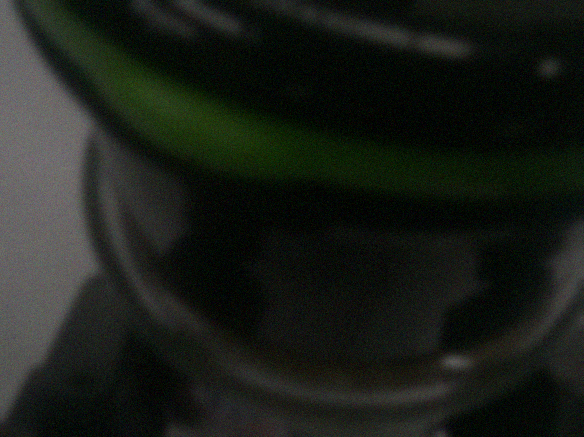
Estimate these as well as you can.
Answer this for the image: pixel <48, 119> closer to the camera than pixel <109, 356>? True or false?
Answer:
false
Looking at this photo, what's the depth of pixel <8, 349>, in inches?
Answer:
5.2 inches
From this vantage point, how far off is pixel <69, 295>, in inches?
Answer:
5.5 inches
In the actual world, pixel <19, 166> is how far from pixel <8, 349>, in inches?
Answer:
1.5 inches
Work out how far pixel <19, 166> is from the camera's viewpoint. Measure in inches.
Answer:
6.0 inches
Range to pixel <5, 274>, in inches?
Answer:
5.5 inches
